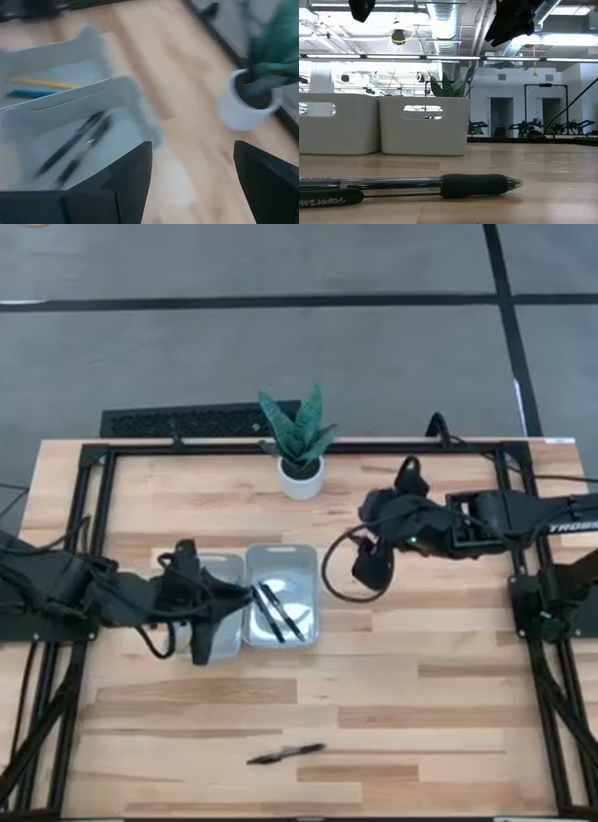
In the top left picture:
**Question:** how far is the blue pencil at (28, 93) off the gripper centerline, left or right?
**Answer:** 277 mm to the left.

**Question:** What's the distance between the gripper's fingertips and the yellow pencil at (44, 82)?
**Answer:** 385 mm.

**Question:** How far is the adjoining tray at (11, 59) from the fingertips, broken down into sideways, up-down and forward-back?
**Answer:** 299 mm to the left / 21 mm up / 271 mm forward.

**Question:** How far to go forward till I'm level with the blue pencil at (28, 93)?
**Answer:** 261 mm.

